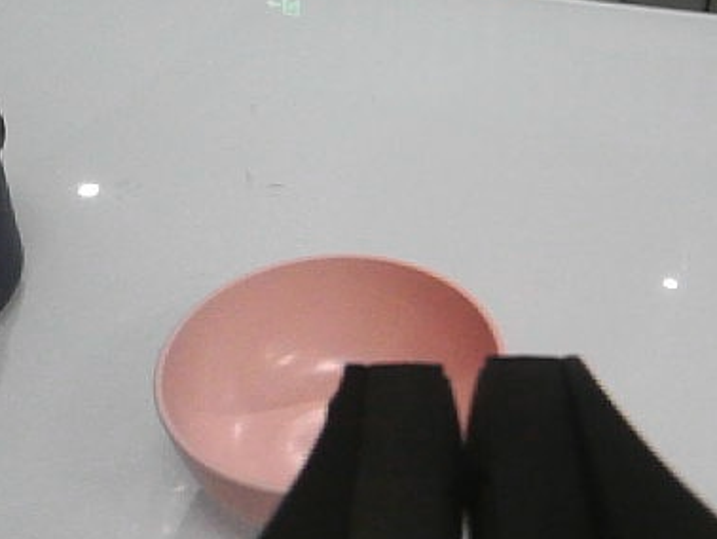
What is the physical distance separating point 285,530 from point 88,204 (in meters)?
0.512

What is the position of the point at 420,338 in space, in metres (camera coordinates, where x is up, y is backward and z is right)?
(-0.031, -0.423, 0.028)

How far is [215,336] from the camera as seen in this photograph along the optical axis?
1.329ft

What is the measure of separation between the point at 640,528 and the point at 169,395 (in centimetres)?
30.3

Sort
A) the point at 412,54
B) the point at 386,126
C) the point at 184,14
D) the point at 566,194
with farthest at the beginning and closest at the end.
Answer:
the point at 184,14
the point at 412,54
the point at 386,126
the point at 566,194

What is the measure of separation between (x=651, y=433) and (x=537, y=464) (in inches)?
13.41

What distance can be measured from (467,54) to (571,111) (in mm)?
118

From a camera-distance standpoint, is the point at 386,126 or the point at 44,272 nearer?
the point at 44,272

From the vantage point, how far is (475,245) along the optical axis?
527mm

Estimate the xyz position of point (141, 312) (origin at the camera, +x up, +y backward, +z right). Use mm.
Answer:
(-21, -490, -109)

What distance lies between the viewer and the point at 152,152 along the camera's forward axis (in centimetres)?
61.8

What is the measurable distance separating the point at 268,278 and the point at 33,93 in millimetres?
357

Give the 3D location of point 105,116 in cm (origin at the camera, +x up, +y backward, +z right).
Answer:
(10.6, -65.8, -17.4)

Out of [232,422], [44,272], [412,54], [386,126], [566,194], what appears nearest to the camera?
[232,422]

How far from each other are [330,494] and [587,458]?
2.5 cm

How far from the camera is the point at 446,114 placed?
649 mm

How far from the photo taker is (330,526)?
0.085 meters

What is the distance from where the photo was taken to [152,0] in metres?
0.831

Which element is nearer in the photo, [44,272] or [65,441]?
[65,441]

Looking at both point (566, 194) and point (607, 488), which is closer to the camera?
point (607, 488)

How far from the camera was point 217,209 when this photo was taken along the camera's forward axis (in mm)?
563

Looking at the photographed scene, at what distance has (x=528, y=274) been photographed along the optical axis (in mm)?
505

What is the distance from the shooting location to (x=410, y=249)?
52.6 centimetres
